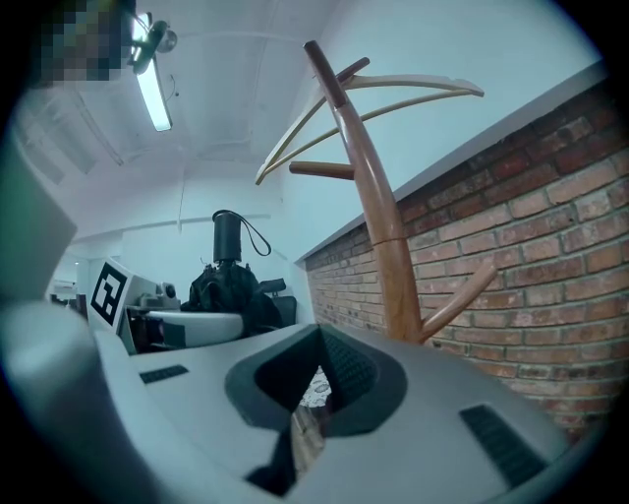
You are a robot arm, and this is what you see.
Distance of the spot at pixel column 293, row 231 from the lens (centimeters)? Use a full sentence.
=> From the lens, the spot at pixel column 293, row 231 is about 168.0 centimeters away.
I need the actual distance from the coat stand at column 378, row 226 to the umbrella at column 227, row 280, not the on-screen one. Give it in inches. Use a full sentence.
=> The straight-line distance between the coat stand at column 378, row 226 and the umbrella at column 227, row 280 is 6.0 inches.
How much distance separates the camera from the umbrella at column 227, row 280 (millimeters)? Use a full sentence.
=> The z-distance from the camera to the umbrella at column 227, row 280 is 131 millimeters.
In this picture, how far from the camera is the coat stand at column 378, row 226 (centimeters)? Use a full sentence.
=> The coat stand at column 378, row 226 appears at a camera distance of 12.9 centimeters.
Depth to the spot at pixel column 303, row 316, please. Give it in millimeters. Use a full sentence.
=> From where the picture was taken, the spot at pixel column 303, row 316 is about 1781 millimeters away.
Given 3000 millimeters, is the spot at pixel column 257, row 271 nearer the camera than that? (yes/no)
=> yes
